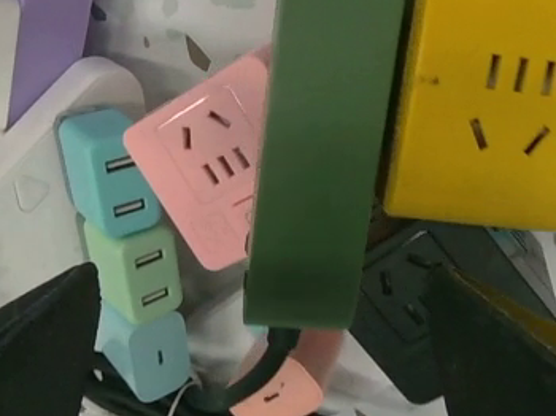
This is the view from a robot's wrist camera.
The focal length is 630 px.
After a quarter turn clockwise of the image, which of the black cube socket @ column 397, row 289 or the yellow cube socket @ column 532, row 107 lies closer to the right edge?
=> The yellow cube socket
If this photo were converted to a disparity image with closer points shown lighter, which would be lighter, the yellow cube socket @ column 532, row 107 or the black cube socket @ column 397, row 289?
=> The yellow cube socket
If the aim is to nudge the yellow cube socket @ column 532, row 107 so it ends up nearer the pink cube socket @ column 215, row 170, should the gripper contact the yellow cube socket @ column 532, row 107 on its right or left side from the camera's perspective?
=> Right
Seen by the camera, which item is not farther left, the yellow cube socket @ column 532, row 107 or the pink cube socket @ column 215, row 170?
=> The yellow cube socket
